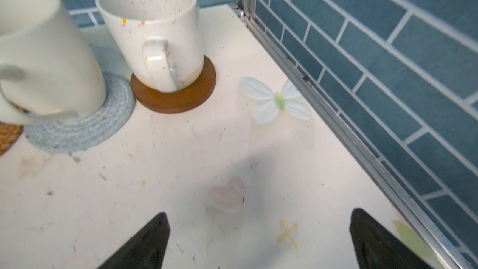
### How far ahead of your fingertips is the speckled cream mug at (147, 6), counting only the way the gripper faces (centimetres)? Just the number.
19.1

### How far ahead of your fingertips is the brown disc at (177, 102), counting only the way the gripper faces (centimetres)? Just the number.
15.3

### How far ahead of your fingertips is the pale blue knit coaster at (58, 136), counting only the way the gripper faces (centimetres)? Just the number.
10.8

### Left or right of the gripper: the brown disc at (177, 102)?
left

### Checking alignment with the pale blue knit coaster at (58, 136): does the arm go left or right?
left

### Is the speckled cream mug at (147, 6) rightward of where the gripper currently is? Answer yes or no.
No

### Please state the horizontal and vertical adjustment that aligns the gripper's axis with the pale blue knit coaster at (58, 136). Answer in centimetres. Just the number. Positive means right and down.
-21.0, 2.2

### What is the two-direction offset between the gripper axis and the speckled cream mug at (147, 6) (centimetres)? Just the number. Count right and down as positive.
-12.7, -9.5

